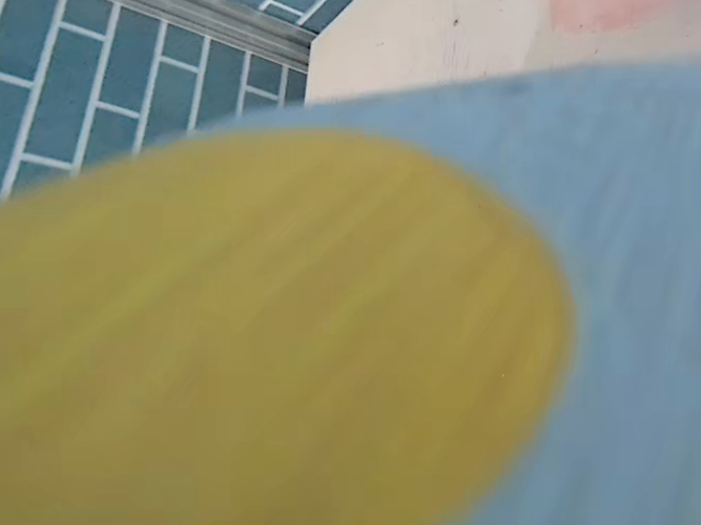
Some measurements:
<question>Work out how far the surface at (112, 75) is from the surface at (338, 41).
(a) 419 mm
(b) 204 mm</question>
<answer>b</answer>
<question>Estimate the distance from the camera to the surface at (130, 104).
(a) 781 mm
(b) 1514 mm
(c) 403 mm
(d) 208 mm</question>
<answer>a</answer>
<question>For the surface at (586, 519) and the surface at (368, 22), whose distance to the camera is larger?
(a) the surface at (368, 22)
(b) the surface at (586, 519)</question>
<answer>a</answer>
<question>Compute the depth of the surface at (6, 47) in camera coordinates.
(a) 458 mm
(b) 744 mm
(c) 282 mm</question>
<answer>b</answer>
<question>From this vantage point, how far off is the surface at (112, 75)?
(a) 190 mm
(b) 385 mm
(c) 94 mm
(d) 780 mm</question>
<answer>d</answer>
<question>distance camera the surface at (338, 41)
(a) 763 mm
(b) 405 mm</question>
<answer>a</answer>
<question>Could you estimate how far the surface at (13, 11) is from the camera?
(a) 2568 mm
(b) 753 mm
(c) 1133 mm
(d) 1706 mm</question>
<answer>b</answer>
